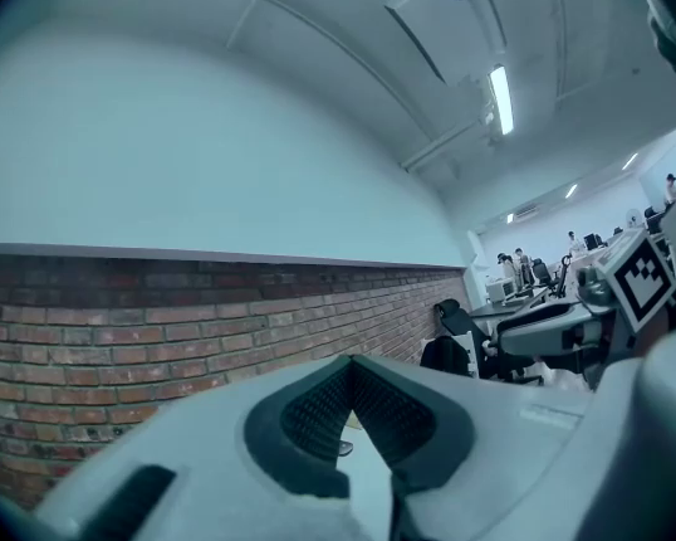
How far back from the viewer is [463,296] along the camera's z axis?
2.742 meters

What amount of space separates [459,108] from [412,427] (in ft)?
10.385

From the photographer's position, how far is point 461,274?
121.51 inches

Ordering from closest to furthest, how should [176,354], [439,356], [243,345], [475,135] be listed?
[176,354] → [243,345] → [439,356] → [475,135]

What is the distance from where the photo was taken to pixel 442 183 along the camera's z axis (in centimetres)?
310.3

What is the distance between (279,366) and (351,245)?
0.657 metres

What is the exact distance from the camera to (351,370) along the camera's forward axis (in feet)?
0.324

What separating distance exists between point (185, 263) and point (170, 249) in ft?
0.485

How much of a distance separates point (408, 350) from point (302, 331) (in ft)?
2.885

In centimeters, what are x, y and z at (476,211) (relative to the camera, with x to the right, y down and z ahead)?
(253.5, -106.5, 291.0)

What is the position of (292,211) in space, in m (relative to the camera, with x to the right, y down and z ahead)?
(-0.197, -0.251, 0.782)

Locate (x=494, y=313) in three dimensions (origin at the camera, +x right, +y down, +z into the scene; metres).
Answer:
(1.679, 0.477, 1.668)

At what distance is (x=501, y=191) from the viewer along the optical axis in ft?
8.444

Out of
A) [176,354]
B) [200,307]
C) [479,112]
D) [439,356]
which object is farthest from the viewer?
[479,112]

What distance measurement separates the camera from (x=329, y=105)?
1.427m

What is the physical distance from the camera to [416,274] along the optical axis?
1725mm

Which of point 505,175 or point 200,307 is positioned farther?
point 505,175

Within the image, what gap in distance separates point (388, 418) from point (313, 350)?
0.794 metres

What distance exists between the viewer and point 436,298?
1910 millimetres

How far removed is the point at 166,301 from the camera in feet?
1.630

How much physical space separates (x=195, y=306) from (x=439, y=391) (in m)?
0.724

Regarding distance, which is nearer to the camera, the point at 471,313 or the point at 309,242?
the point at 309,242
